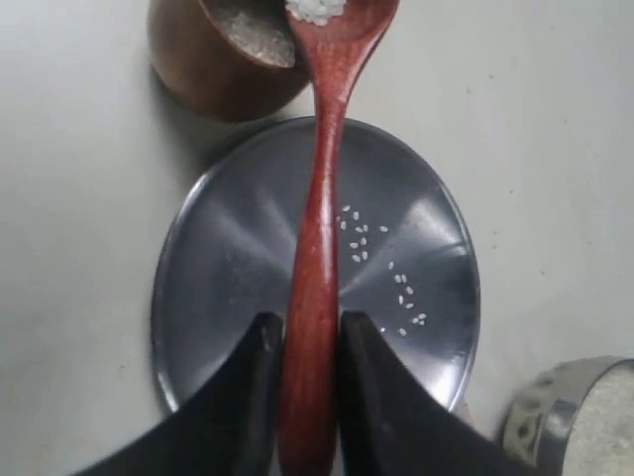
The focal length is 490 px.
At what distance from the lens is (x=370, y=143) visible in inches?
11.37

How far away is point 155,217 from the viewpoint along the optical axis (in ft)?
0.76

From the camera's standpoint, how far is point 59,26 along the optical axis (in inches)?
8.65

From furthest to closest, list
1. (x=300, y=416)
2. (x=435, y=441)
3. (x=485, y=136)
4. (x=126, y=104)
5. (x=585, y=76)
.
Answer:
(x=585, y=76) → (x=485, y=136) → (x=126, y=104) → (x=300, y=416) → (x=435, y=441)

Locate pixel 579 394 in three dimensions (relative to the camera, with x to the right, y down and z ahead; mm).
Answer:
(152, 102, 283)

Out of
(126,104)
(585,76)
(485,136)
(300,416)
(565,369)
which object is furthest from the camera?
(585,76)

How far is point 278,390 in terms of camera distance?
0.10 meters

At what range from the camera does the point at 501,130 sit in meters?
0.36

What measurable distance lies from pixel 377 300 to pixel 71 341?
163 millimetres

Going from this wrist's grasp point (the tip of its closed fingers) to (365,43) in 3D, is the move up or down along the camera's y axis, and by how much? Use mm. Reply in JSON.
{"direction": "up", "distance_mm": 82}

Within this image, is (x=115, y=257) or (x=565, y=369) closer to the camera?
(x=115, y=257)

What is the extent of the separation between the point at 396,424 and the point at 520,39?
1.268ft

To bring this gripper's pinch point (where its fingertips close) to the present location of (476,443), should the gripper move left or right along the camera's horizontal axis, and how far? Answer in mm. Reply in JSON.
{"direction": "right", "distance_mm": 23}

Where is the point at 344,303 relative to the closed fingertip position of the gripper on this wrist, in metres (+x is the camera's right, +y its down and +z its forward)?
(0.017, 0.018, 0.160)

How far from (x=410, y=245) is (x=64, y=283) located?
0.19 m

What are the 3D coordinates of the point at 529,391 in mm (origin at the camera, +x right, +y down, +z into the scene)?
(137, 111, 316)

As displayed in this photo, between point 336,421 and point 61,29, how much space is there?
0.686ft

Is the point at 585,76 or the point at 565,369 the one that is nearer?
the point at 565,369

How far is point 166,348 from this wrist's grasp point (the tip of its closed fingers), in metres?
0.12

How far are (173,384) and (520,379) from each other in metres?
0.25

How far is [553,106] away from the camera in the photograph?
1.305 ft

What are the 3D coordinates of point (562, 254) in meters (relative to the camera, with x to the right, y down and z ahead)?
(0.194, 0.029, 0.386)

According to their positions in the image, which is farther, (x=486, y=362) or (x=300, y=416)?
(x=486, y=362)

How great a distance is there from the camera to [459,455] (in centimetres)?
6.3

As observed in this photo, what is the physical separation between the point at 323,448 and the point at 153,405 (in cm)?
15.1

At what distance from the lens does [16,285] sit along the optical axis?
0.659ft

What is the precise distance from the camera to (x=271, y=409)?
3.52 inches
